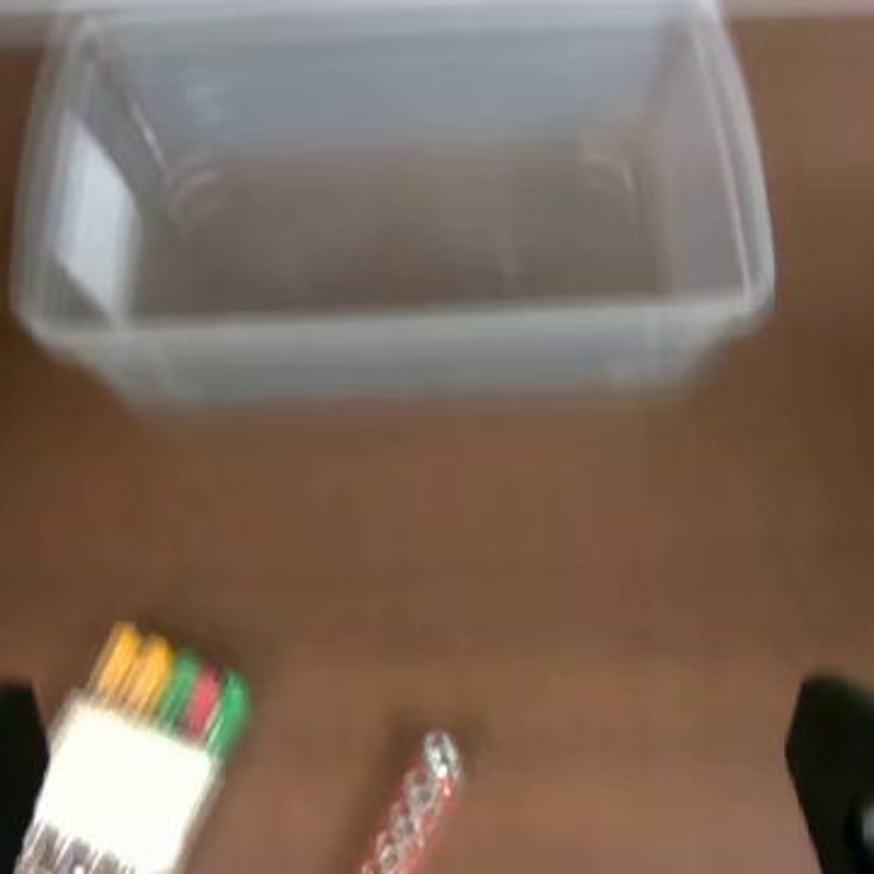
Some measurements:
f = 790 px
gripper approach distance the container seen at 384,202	0.404 m.
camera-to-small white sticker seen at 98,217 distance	0.393 m.
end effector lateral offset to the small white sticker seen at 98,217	0.163 m left.
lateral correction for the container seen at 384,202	0.023 m left.
